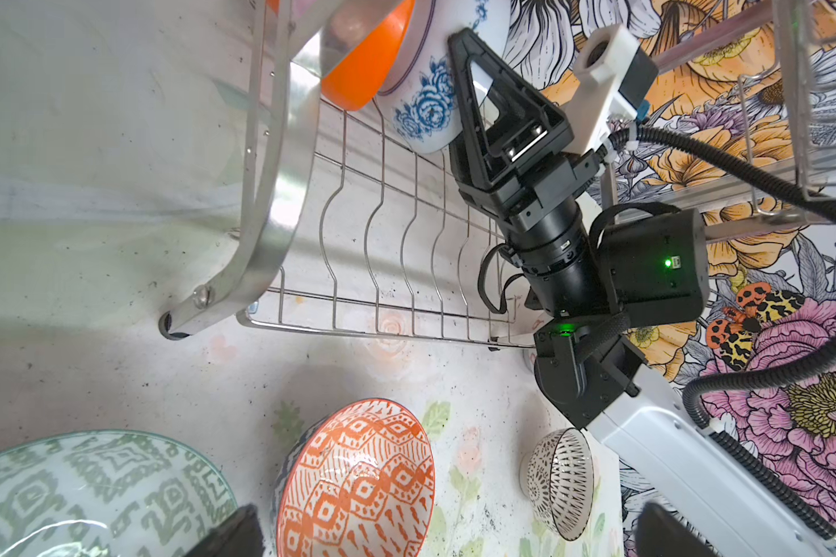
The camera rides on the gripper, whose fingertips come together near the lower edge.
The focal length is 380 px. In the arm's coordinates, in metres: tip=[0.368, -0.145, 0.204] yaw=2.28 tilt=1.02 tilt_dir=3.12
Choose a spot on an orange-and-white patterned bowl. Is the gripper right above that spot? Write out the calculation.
Orange-and-white patterned bowl: at (357, 478)
Where the gripper would land: (196, 459)
Gap right in the image ≈ 0.105 m
Gap up in the image ≈ -0.022 m
Image right, in the arm's axes = (cos(yaw), sin(yaw)) = (cos(2.28), sin(2.28)) = (-0.651, 0.759)
Image up, in the arm's axes = (-sin(yaw), cos(yaw)) = (-0.759, -0.651)
Move = gap right × image right + gap up × image up = 0.105 × (-0.651, 0.759) + (-0.022) × (-0.759, -0.651) = (-0.052, 0.094) m
Goal = tip + move = (0.368, -0.145) + (-0.052, 0.094) = (0.316, -0.051) m
Length of the move = √((-0.052)² + 0.094²) = 0.107 m
Lined up (within 0.02 m)? 0.107 ≥ 0.02, so no
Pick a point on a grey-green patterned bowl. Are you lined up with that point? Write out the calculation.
Grey-green patterned bowl: at (58, 526)
Where the gripper would land: (196, 459)
Gap right in the image ≈ -0.053 m
Gap up in the image ≈ -0.020 m
Image right, in the arm's axes = (cos(yaw), sin(yaw)) = (cos(2.28), sin(2.28)) = (-0.651, 0.759)
Image up, in the arm's axes = (-sin(yaw), cos(yaw)) = (-0.759, -0.651)
Move = gap right × image right + gap up × image up = -0.053 × (-0.651, 0.759) + (-0.020) × (-0.759, -0.651) = (0.050, -0.027) m
Goal = tip + move = (0.368, -0.145) + (0.050, -0.027) = (0.418, -0.172) m
Length of the move = √(0.050² + (-0.027)²) = 0.057 m
Lined up (within 0.02 m)? 0.057 ≥ 0.02, so no
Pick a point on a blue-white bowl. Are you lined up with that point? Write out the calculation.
Blue-white bowl: at (417, 100)
Where the gripper would land: (196, 459)
Gap right in the image ≈ 0.067 m
Gap up in the image ≈ 0.204 m
Image right, in the arm's axes = (cos(yaw), sin(yaw)) = (cos(2.28), sin(2.28)) = (-0.651, 0.759)
Image up, in the arm's axes = (-sin(yaw), cos(yaw)) = (-0.759, -0.651)
Move = gap right × image right + gap up × image up = 0.067 × (-0.651, 0.759) + 0.204 × (-0.759, -0.651) = (-0.198, -0.082) m
Goal = tip + move = (0.368, -0.145) + (-0.198, -0.082) = (0.170, -0.227) m
Length of the move = √((-0.198)² + (-0.082)²) = 0.214 m
Lined up (within 0.02 m)? 0.214 ≥ 0.02, so no
